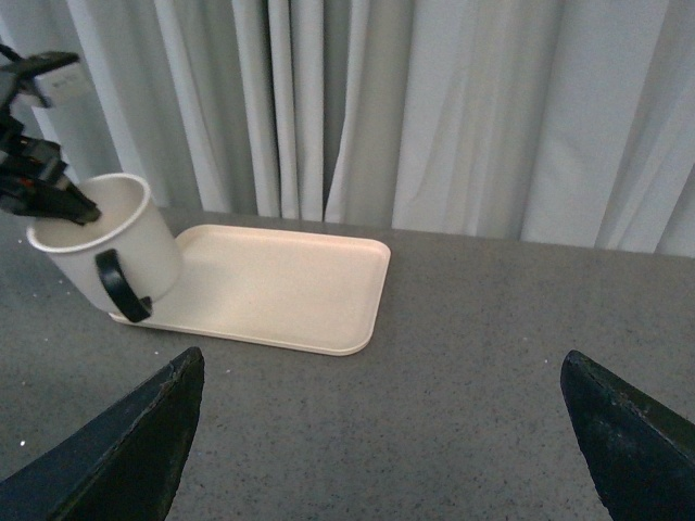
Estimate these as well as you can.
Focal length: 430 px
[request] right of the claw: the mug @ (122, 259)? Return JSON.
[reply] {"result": false}
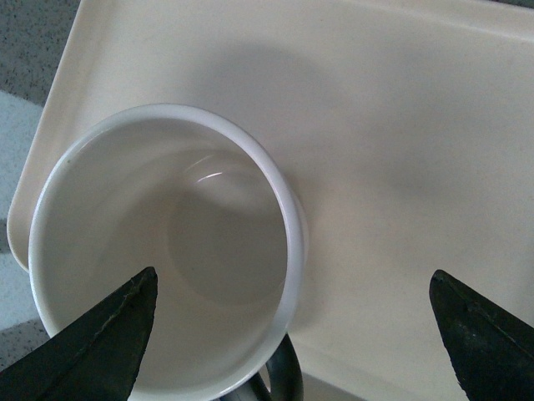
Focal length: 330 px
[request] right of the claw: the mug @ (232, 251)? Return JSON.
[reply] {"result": false}
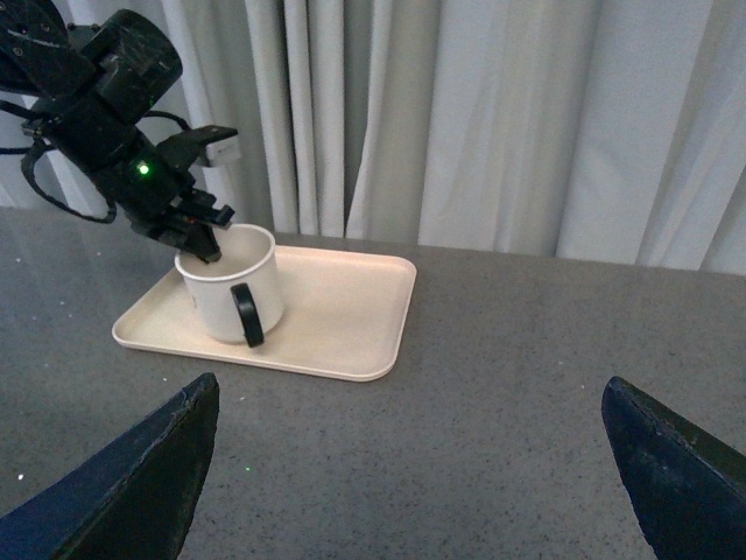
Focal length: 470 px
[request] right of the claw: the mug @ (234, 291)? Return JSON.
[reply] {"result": false}
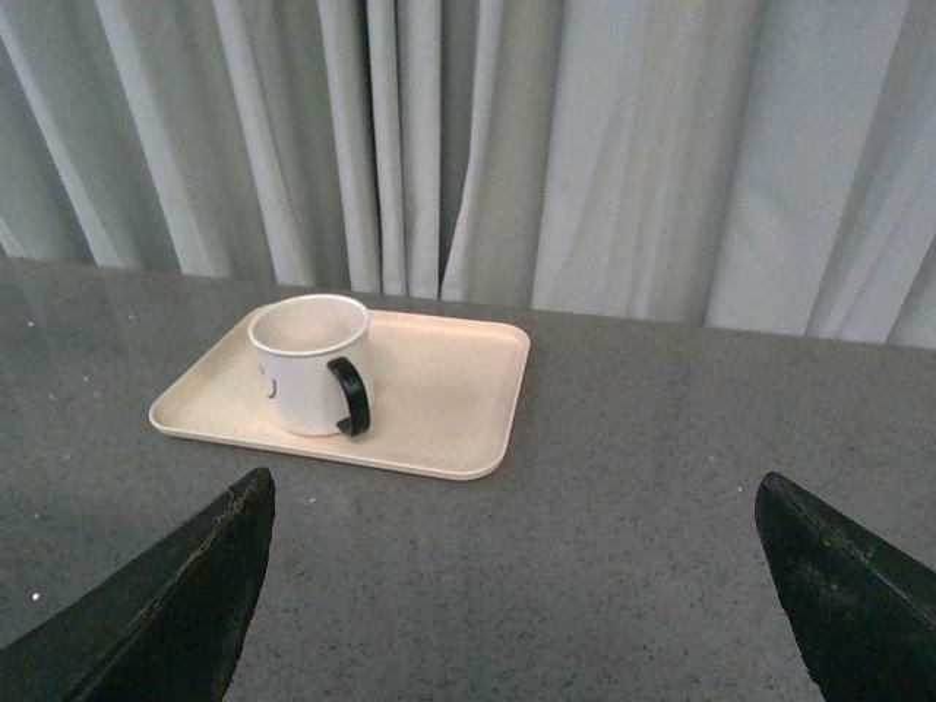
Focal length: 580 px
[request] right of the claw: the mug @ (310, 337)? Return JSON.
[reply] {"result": false}
